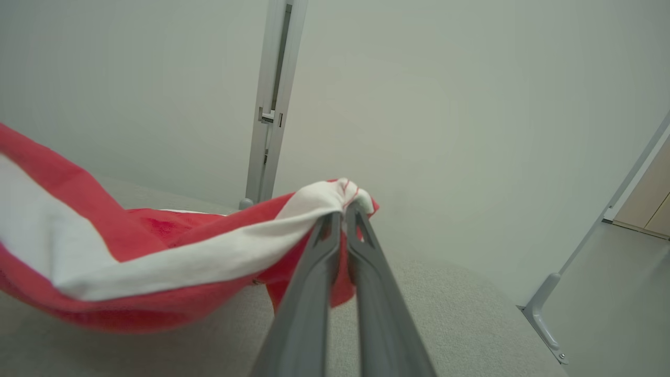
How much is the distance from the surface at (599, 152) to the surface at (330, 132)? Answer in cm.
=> ~70.9 cm.
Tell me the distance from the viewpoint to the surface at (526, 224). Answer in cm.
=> ~74.1 cm.
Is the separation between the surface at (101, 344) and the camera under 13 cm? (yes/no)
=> No.
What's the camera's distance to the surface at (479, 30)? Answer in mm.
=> ~568 mm.
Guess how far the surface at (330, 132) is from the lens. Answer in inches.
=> ~26.3 in.
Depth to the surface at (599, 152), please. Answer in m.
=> ~0.654 m.
